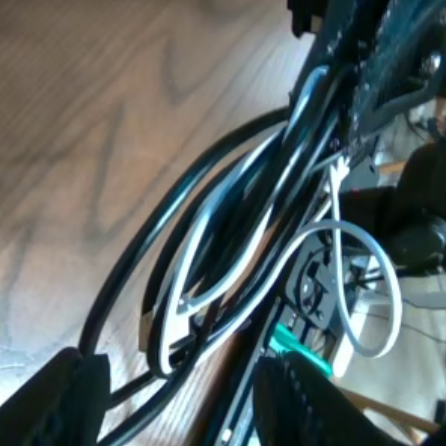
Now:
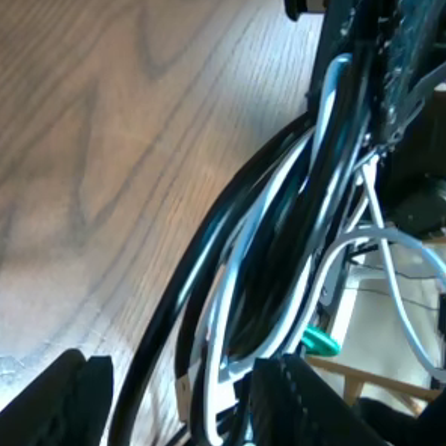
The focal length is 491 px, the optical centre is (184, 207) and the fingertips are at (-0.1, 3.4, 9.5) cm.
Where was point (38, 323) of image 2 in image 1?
[49, 323]
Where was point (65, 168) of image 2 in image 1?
[86, 181]
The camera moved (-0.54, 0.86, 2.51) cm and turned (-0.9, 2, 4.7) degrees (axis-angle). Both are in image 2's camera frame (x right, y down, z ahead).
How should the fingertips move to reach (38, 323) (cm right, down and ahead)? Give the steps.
In image 1: (49, 323)
Lens distortion: small
Without the rotation = (49, 323) rotated by (0.9, -2, -4.7) degrees = (41, 327)
Shift in y = 327 - 323 = 4 px, too small to triangulate
Depth: about 29.2 cm
Right of the camera = (x - centre x) * depth / focal length = (38 - 184) * 29.2 / 491 = -8.7 cm
Down from the camera = (y - centre y) * depth / focal length = (323 - 207) * 29.2 / 491 = 6.9 cm
From the fingertips = (right, down, depth) - fingertips = (-8.7, 6.9, 29.2) - (-0.1, 3.4, 9.5) = (-8.6, 3.5, 19.7) cm
Between the fingers? no
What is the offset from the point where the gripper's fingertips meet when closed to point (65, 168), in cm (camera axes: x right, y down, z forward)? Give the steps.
In image 1: (86, 181)
Lens distortion: small, but the point shifts too little to triangulate reliably
Depth: about 32.0 cm
Right of the camera = (x - centre x) * depth / focal length = (65 - 184) * 32.0 / 491 = -7.8 cm
Down from the camera = (y - centre y) * depth / focal length = (168 - 207) * 32.0 / 491 = -2.5 cm
From the fingertips = (right, down, depth) - fingertips = (-7.8, -2.5, 32.0) - (-0.1, 3.4, 9.5) = (-7.7, -5.9, 22.5) cm
Between the fingers? no
